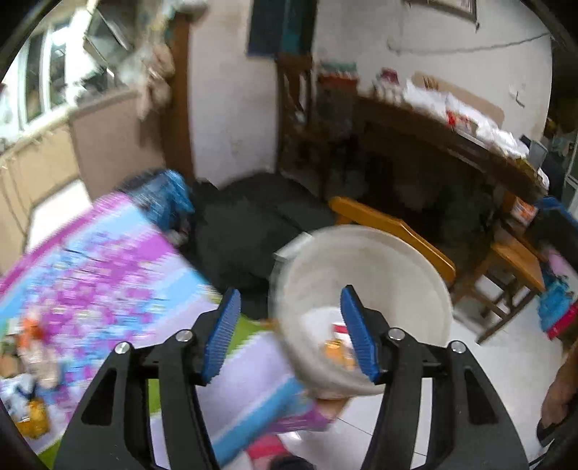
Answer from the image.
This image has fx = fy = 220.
[INFO] 3D dist the point at (254, 374) to the point at (367, 143): 82 cm
[INFO] which farther the point at (398, 204) or the point at (254, 374): The point at (398, 204)
[INFO] excess range of the point at (367, 143) relative to the point at (281, 276): 47 cm
[INFO] the point at (265, 70) depth value: 105 cm
[INFO] the point at (272, 422) camera distance: 17 cm
[INFO] depth of the point at (467, 223): 105 cm
